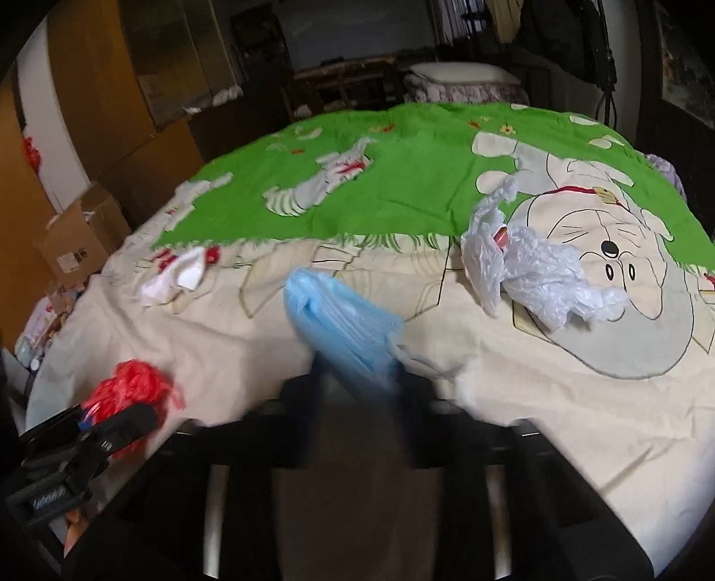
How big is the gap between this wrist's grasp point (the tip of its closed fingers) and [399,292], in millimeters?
44

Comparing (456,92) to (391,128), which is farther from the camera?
(456,92)

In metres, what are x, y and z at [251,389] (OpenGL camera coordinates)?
(-0.055, -0.053, -0.126)

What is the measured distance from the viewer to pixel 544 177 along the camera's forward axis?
20.8 cm

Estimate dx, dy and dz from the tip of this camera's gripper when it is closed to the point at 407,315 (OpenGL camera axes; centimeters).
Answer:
(2.4, 2.2, -0.8)

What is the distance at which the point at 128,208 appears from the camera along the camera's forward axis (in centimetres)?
73.8

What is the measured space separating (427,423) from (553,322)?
0.275 feet

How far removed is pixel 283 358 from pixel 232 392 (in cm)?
3.5

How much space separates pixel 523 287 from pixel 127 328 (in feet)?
0.99

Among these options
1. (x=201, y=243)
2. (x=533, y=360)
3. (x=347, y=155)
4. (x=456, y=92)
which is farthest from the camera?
(x=456, y=92)

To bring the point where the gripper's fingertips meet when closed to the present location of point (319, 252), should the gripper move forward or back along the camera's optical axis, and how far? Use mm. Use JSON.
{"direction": "forward", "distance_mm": 55}

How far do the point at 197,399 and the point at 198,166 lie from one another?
2.855 ft

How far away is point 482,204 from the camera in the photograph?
0.457ft

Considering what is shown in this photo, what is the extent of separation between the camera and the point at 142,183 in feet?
2.30

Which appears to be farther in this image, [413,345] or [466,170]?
[466,170]

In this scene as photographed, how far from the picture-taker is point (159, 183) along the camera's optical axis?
720 millimetres

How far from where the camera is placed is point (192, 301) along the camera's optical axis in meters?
0.19

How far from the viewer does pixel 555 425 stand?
3.25 inches

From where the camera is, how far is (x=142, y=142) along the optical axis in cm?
60.5

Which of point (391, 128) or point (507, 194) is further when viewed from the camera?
point (391, 128)

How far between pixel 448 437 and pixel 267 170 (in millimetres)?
383

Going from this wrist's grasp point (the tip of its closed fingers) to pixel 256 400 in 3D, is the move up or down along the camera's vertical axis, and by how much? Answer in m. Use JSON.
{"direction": "down", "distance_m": 0.020}

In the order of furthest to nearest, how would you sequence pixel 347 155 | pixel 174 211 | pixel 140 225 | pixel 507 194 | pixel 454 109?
pixel 140 225
pixel 454 109
pixel 174 211
pixel 347 155
pixel 507 194

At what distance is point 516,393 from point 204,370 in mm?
165

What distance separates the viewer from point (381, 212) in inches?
8.16

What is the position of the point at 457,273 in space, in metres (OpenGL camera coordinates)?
(0.057, 0.007, -0.151)

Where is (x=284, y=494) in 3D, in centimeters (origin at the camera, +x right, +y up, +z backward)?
(-3.1, -8.8, -8.8)
